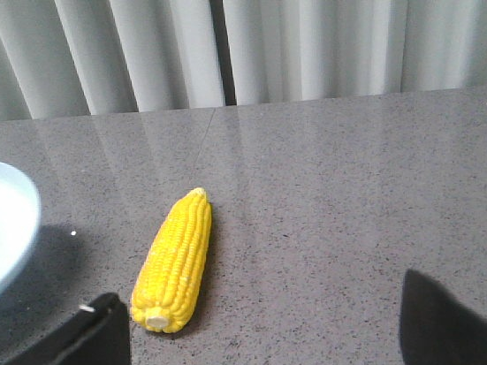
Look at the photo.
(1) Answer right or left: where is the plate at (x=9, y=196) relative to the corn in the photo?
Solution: Left
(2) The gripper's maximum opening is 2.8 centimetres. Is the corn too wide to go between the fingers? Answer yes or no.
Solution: Yes
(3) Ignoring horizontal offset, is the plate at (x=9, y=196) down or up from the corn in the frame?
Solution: Up
